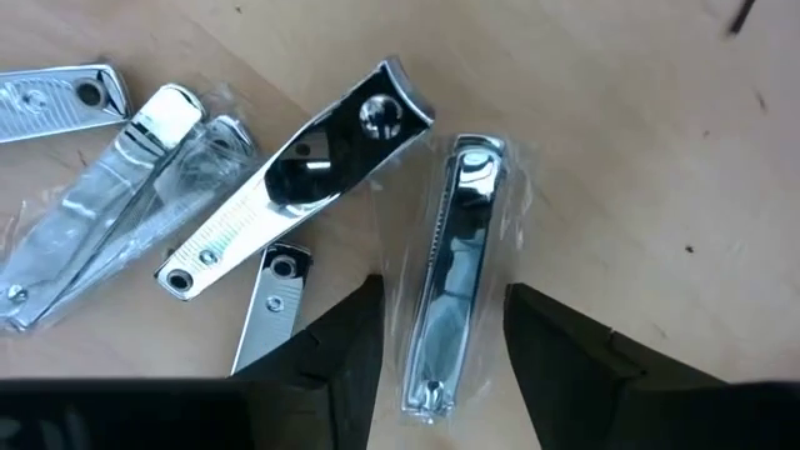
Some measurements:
> how much to move the arm left or right and up or down so it lines up with the shiny metal clipper at x=234, y=235
Measure in millimeters. Just the number. Use signs: + is left and up.
+43, +27
